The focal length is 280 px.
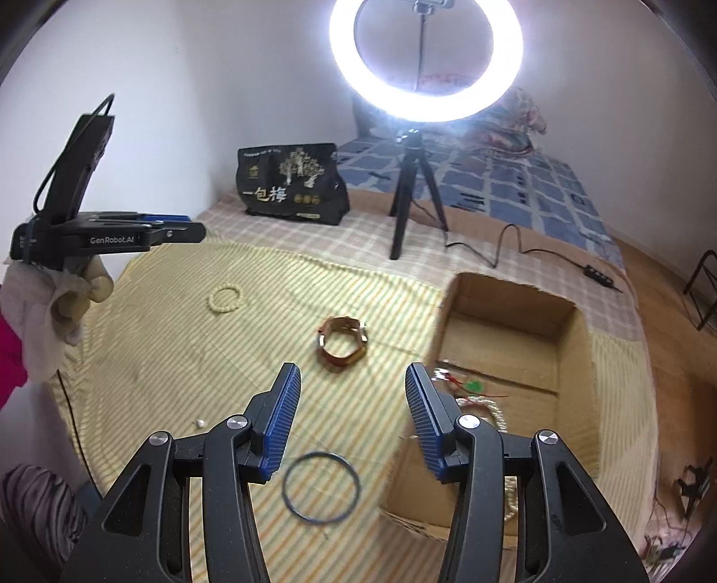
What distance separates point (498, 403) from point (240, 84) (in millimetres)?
843

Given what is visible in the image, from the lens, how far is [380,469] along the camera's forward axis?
21.1cm

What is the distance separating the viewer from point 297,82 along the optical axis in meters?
0.668

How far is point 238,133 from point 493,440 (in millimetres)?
791

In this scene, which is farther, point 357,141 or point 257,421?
point 357,141

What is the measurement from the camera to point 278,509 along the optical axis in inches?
7.34

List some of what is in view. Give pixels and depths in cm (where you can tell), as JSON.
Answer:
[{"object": "black tripod", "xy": [410, 188], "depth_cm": 38.9}, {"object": "cream bead bracelet", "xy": [224, 298]}, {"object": "loose pearl", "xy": [199, 423], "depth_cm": 24.4}, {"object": "cardboard box", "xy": [506, 314], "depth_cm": 29.6}, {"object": "cable", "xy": [499, 244]}, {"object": "brown watch", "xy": [342, 343], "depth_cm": 31.4}]

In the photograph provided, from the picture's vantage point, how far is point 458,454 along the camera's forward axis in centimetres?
6.3

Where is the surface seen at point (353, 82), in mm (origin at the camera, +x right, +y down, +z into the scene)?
(1, -312, 309)

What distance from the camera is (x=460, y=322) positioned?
31.3 centimetres

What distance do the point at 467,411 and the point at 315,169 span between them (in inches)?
17.37

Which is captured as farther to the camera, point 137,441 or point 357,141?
point 357,141

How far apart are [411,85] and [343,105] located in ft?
2.681

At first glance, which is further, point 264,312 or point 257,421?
point 264,312

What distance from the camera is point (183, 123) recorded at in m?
0.441

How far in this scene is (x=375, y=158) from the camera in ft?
2.728

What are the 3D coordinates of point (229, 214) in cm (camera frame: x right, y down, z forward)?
(-28.4, -19.3, 56.8)

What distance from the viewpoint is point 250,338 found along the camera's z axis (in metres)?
0.325
